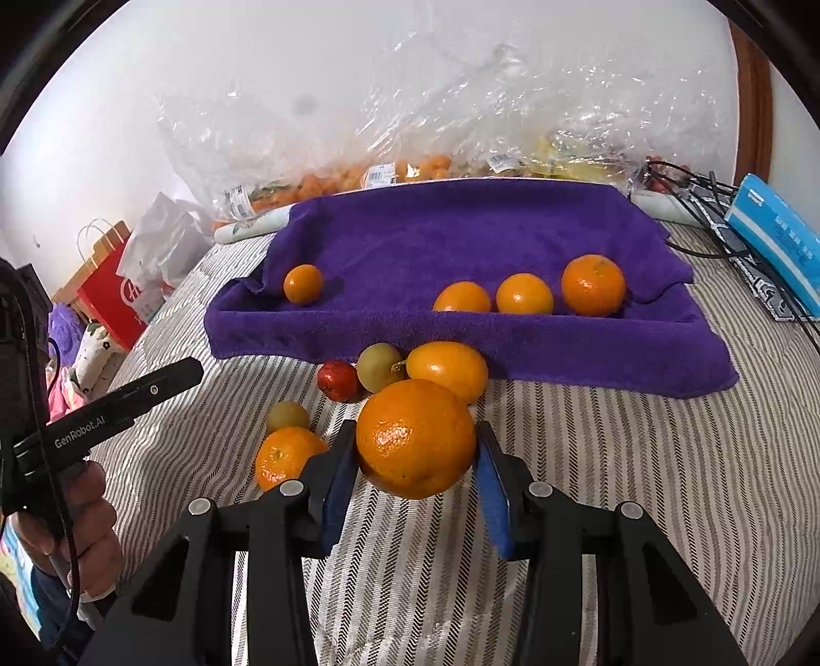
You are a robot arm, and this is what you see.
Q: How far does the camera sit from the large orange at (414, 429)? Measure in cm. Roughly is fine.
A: ~9 centimeters
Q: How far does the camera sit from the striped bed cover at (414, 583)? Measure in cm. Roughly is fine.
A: ~11 centimeters
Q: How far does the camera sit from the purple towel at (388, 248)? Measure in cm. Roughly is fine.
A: ~28 centimeters
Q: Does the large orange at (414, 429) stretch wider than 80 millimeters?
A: nope
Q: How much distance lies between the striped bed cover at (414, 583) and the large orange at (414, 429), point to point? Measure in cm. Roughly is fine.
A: ~8 centimeters
